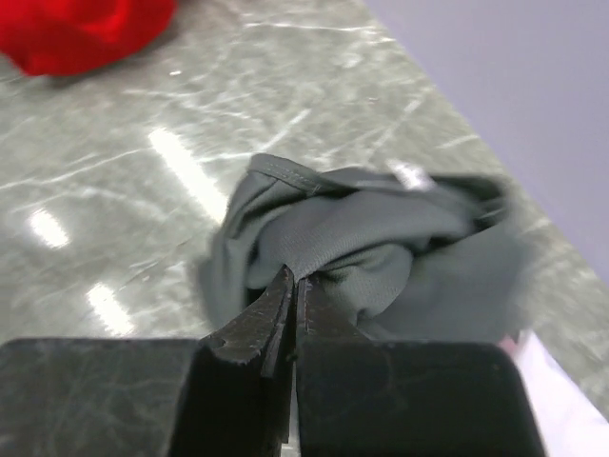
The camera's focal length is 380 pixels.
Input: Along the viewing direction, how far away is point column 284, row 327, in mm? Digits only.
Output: 87
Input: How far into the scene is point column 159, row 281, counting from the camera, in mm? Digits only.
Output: 418
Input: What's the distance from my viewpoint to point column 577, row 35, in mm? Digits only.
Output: 349
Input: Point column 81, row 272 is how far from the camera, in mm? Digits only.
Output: 408
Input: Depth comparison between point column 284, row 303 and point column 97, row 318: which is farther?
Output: point column 97, row 318
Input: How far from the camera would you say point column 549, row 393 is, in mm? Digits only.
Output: 426
